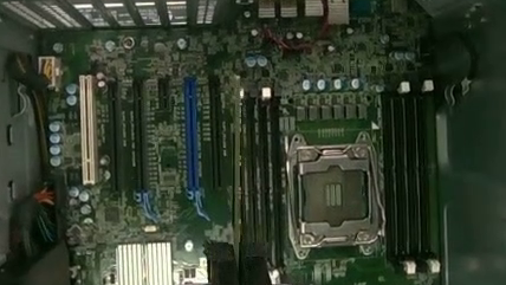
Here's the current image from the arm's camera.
Question: Down or up: in the picture, where is the motherboard at [273, 127] compared with the CPU socket?
Answer: up

Question: Would the robot find the CPU socket narrow enough for its fingers, which open to 6 in?
Answer: Yes.

Question: Which lateral direction should the CPU socket be displaced in so that it is horizontally centred in the frame, the camera remaining stationary?
Answer: left

